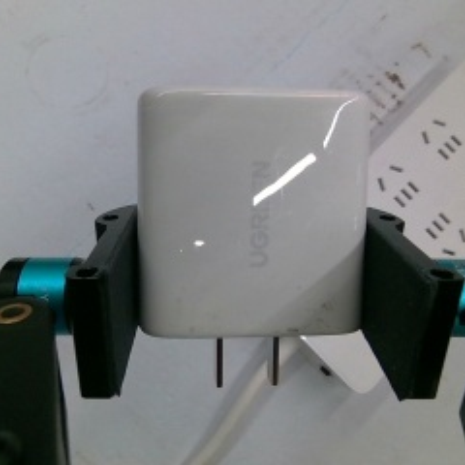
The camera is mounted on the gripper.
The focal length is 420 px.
How wide do my fingers need to spread to hold the adapter at [254, 154]? I need it in m. Tell me briefly.
Somewhere near 0.049 metres.

